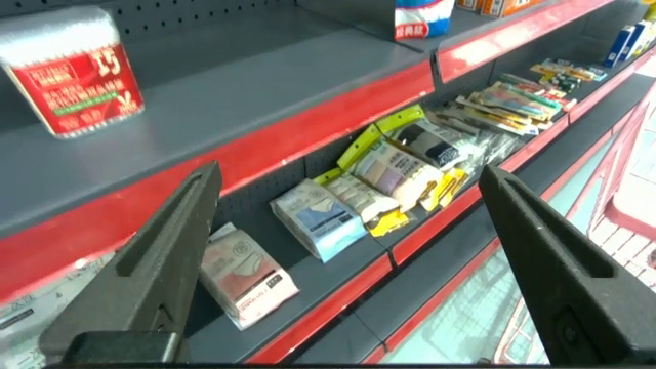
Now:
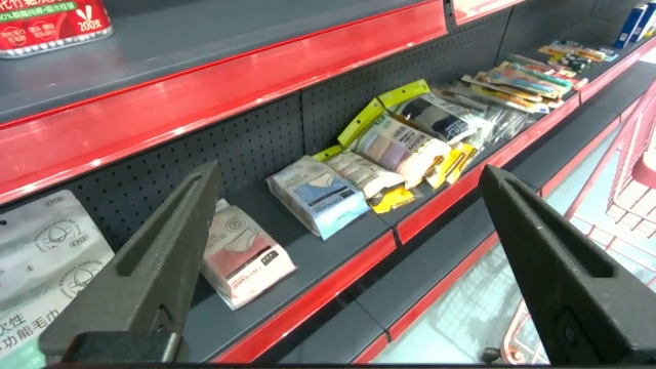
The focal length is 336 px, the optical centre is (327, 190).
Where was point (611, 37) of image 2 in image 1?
[601, 55]
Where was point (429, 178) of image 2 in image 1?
[423, 202]
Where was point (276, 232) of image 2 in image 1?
[279, 255]
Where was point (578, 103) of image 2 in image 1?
[567, 123]
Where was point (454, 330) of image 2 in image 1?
[447, 344]
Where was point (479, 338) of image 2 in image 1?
[471, 351]
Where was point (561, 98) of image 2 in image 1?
[550, 120]
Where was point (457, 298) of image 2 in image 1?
[451, 312]
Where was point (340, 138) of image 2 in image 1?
[340, 162]
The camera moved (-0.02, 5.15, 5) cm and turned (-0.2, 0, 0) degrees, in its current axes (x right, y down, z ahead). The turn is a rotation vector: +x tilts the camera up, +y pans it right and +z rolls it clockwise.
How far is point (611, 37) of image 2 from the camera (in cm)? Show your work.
Same point in image 1: (601, 55)
Lens distortion: small
With the camera's turn undone = (601, 55) rotated by (0.2, 0, 0) degrees = (601, 54)
Shift in y = 54 - 37 = 17 px
Pixels from centre = 54 - 190 = -136 px
Depth = (focal length * move down - pixels from centre * move ahead) / shift = (336 * 5.15 - (-136) * 5) / 17 = (1730.4 - (-680)) / 17 = 2410.4 / 17 = 141.8 cm
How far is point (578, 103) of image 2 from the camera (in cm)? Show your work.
Same point in image 1: (567, 123)
Lens distortion: small
With the camera's turn undone = (567, 123) rotated by (0.2, 0, 0) degrees = (567, 122)
Shift in y = 122 - 103 = 19 px
Pixels from centre = 122 - 190 = -68 px
Depth = (focal length * move down - pixels from centre * move ahead) / shift = (336 * 5.15 - (-68) * 5) / 19 = (1730.4 - (-340)) / 19 = 2070.4 / 19 = 109.0 cm
